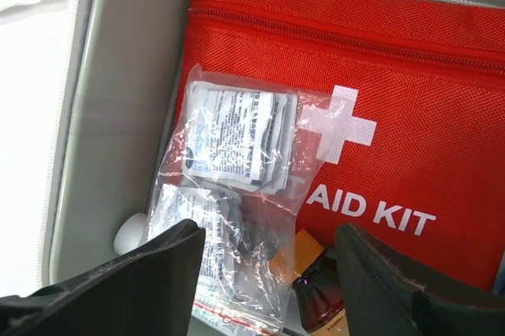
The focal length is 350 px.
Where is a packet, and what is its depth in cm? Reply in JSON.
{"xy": [241, 165], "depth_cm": 17.7}
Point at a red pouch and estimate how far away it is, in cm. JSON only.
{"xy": [445, 65], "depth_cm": 15.3}
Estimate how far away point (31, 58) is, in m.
0.258
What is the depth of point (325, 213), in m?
0.180
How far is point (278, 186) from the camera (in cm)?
17.9
